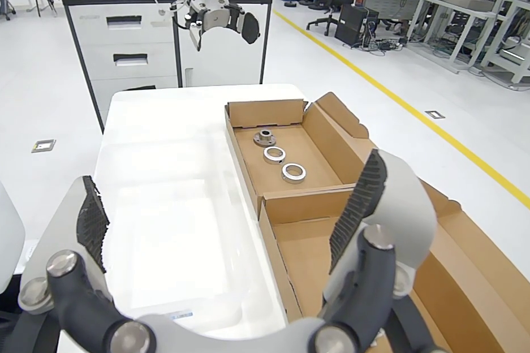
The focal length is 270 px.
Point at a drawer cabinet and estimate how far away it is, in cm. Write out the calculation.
Pixel: (132, 41)
Opposite edges: (80, 59), (172, 31)
Size in the image = sqrt((172 - 80)^2 + (59 - 31)^2) = 96 px
Real size: about 36.5 cm
Distance = focal length * real size / size in the image = 270 * 36.5 / 96 = 102.7 cm
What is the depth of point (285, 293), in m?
0.356
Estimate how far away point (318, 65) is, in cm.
300.1
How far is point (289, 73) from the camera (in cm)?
280.4
